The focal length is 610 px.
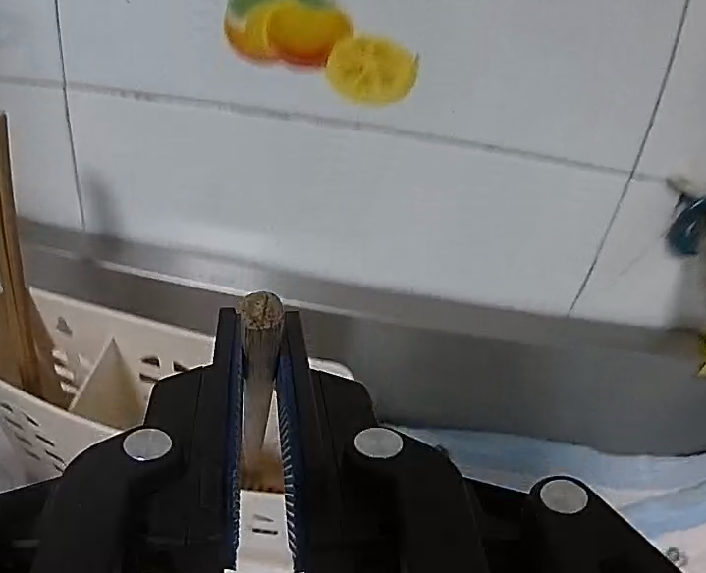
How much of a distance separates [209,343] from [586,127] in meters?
0.23

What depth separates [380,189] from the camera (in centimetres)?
33.6

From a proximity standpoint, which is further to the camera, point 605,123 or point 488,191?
point 488,191

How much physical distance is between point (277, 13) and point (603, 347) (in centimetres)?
28.7

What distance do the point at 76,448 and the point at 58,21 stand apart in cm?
23.3

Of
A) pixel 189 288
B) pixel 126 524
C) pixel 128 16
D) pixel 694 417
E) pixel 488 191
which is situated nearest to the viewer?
pixel 126 524

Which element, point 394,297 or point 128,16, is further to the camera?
point 394,297

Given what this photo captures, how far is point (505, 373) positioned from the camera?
0.40 m

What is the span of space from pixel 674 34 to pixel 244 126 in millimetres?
236

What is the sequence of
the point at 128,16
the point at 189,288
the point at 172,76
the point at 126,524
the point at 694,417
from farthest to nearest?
the point at 694,417
the point at 189,288
the point at 172,76
the point at 128,16
the point at 126,524

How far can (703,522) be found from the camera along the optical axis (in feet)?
1.27

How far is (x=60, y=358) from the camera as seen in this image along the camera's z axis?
1.060 feet

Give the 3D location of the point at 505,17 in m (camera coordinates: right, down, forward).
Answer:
(0.076, -0.124, 0.261)

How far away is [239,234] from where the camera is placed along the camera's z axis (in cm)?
37.0

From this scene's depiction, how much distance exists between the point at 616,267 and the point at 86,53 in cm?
34.1

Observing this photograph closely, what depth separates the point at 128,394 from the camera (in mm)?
328

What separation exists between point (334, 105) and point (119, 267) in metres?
0.17

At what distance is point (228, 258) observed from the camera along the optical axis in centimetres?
38.4

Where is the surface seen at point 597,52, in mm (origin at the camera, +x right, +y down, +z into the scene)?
(126, -109, 268)

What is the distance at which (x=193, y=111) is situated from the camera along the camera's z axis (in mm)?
313

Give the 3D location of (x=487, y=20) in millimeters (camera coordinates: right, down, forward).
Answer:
(68, -123, 264)

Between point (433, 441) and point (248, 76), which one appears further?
point (433, 441)

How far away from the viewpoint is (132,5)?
10.72 inches
